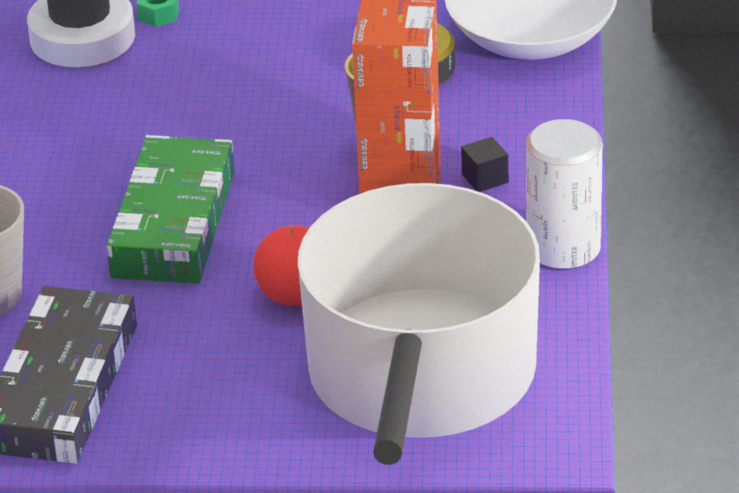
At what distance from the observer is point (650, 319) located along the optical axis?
12.349ft

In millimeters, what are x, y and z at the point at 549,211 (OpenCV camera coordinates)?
(156, -30, 2458)

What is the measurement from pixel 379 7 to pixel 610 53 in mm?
1807

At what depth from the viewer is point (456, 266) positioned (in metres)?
2.456

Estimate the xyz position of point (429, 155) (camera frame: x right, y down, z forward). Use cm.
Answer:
(5.3, -8.1, 251.4)

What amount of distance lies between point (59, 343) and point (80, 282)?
0.131 m

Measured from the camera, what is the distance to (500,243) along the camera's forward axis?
2411mm

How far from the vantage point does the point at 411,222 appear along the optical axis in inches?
95.88

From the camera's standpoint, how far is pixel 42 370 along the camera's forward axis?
7.745 feet

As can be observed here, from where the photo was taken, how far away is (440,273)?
2465 mm

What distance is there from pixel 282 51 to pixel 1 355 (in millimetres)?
511

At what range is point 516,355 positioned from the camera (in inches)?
91.51

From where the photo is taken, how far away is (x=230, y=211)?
101.74 inches

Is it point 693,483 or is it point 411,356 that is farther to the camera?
point 693,483

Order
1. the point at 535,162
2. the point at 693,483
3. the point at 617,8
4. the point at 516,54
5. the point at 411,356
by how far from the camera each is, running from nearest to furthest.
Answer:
the point at 411,356 < the point at 535,162 < the point at 516,54 < the point at 693,483 < the point at 617,8

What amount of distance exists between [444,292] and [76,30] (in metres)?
0.524

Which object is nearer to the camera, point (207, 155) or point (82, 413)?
point (82, 413)
